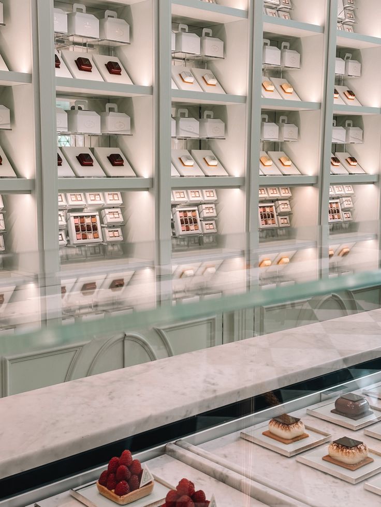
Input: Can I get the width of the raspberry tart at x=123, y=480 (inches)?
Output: Roughly 3.3 inches.
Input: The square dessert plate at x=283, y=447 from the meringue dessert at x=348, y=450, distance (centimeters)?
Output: Roughly 14.2 centimeters.
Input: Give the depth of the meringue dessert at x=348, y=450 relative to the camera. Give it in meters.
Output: Roughly 1.612 meters.
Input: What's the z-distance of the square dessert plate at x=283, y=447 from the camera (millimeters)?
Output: Roughly 1545 millimeters.
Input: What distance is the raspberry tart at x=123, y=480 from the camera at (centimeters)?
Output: Roughly 152.9 centimeters.
